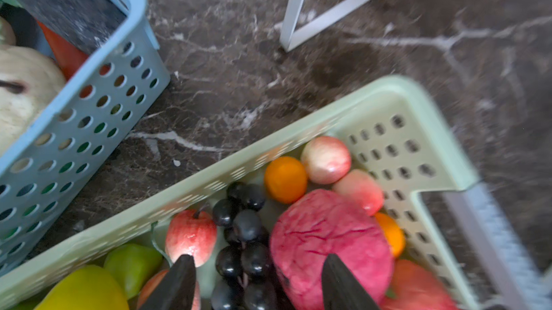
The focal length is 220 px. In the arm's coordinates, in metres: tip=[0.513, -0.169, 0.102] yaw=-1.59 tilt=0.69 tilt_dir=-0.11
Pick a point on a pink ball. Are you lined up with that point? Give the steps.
Pink ball: at (323, 226)
Where the gripper would land if it went straight down: (250, 248)
Offset right in the picture ≈ 0.040 m
Offset up in the picture ≈ 0.013 m
Picture right, in the arm's axes = (cos(yaw), sin(yaw)) = (cos(-1.59), sin(-1.59)) = (-0.019, -1.000)
Picture up, in the arm's axes = (-sin(yaw), cos(yaw)) = (1.000, -0.019)
Move = offset right × picture right + offset up × picture up = 0.040 × (-0.019, -1.000) + 0.013 × (1.000, -0.019) = (0.012, -0.040) m
Target = tip + move = (0.513, -0.169) + (0.012, -0.040) = (0.525, -0.209) m
Length of the move = √(0.012² + (-0.040)²) = 0.042 m
Lined up (within 0.02 m)? 0.042 ≥ 0.02, so no
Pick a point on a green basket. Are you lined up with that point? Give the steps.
Green basket: at (388, 120)
Where the gripper would land if it went straight down: (250, 248)
Offset right in the picture ≈ 0.081 m
Offset up in the picture ≈ 0.069 m
Picture right, in the arm's axes = (cos(yaw), sin(yaw)) = (cos(-1.59), sin(-1.59)) = (-0.019, -1.000)
Picture up, in the arm's axes = (-sin(yaw), cos(yaw)) = (1.000, -0.019)
Move = offset right × picture right + offset up × picture up = 0.081 × (-0.019, -1.000) + 0.069 × (1.000, -0.019) = (0.067, -0.082) m
Target = tip + move = (0.513, -0.169) + (0.067, -0.082) = (0.580, -0.251) m
Length of the move = √(0.067² + (-0.082)²) = 0.106 m
Lined up (within 0.02 m)? 0.106 ≥ 0.02, so no
